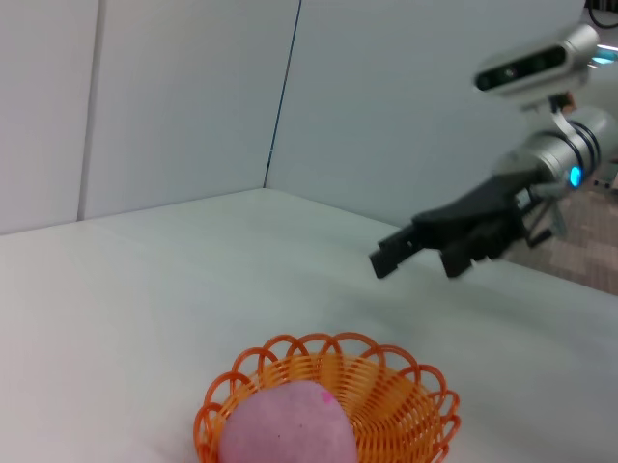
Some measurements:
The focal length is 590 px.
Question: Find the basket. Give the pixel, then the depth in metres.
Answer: (401, 399), 0.340 m

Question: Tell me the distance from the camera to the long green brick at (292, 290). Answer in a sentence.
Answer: I can't find the long green brick in this picture.

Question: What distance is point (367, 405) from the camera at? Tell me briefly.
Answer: The z-distance from the camera to point (367, 405) is 0.350 m.

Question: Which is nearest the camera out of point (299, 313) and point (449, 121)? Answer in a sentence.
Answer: Between point (299, 313) and point (449, 121), the lens is nearest to point (299, 313).

